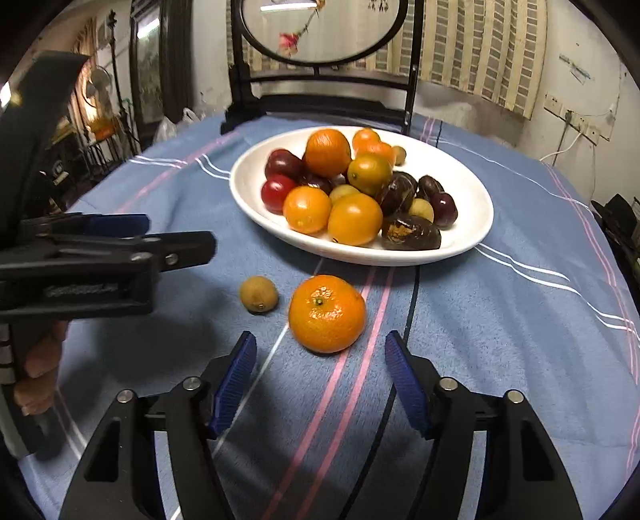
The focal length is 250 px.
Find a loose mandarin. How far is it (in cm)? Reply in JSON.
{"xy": [327, 313], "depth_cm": 12.0}
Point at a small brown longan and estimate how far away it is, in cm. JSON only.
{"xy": [259, 294], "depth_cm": 14.1}
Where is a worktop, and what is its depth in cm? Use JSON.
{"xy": [500, 320], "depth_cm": 14.2}
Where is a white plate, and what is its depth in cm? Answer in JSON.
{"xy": [476, 208], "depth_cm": 19.3}
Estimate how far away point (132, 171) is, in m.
0.30
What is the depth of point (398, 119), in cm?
34.6
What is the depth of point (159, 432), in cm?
9.4
